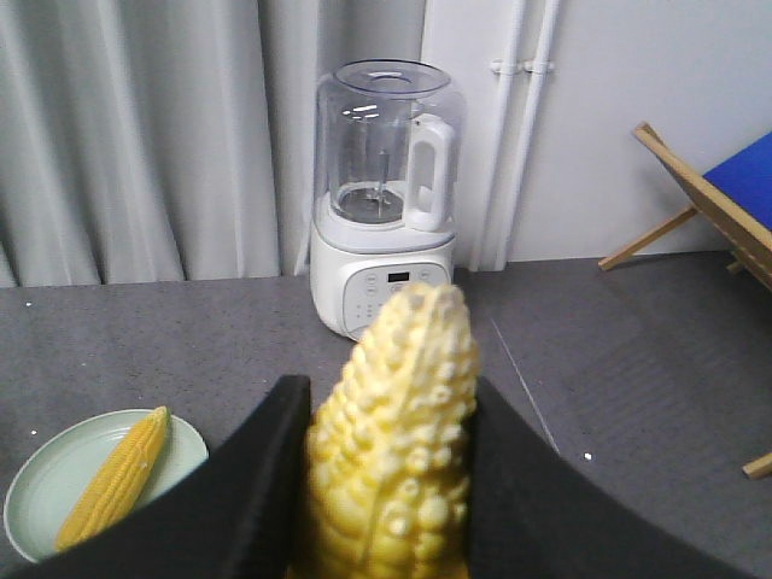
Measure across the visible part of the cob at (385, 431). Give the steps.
True size ≈ 2.5 cm
Edge pixels: (311, 427), (467, 437)
Size in the image = sqrt((467 - 311)^2 + (437 - 427)^2) = 156 px
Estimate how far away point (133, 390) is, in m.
0.771
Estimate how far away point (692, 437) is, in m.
0.741
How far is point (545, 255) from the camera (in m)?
1.054
